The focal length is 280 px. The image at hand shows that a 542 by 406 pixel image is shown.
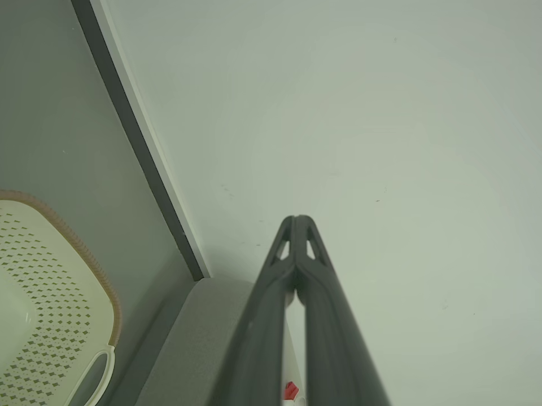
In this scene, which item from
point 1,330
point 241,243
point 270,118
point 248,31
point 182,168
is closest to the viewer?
point 1,330

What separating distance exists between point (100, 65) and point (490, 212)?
924 mm

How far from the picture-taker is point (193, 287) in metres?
0.836

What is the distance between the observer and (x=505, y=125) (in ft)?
1.693

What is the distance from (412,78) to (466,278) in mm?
540

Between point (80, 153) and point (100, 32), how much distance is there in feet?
0.776

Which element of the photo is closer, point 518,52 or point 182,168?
point 518,52

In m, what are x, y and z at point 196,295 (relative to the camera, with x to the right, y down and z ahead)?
(-0.207, 0.258, 0.752)

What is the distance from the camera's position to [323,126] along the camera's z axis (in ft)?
1.918

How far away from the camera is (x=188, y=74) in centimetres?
56.6

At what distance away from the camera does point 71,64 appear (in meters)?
0.534

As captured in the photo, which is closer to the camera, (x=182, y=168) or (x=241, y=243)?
(x=182, y=168)

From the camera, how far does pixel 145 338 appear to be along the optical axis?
0.688 meters

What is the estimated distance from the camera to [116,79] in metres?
0.588

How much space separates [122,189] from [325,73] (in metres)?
0.519

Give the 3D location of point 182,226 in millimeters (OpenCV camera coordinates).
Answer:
(-246, 66, 773)

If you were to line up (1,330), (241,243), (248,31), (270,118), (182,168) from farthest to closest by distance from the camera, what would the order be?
(241,243) → (182,168) → (270,118) → (248,31) → (1,330)

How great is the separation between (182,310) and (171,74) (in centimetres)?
56.3

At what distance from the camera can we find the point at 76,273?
39.6cm

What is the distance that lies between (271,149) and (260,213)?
0.183 metres

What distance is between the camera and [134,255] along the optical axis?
0.679 metres

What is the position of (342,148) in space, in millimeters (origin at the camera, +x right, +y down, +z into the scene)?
(160, -123, 604)

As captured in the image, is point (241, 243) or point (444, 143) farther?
point (241, 243)
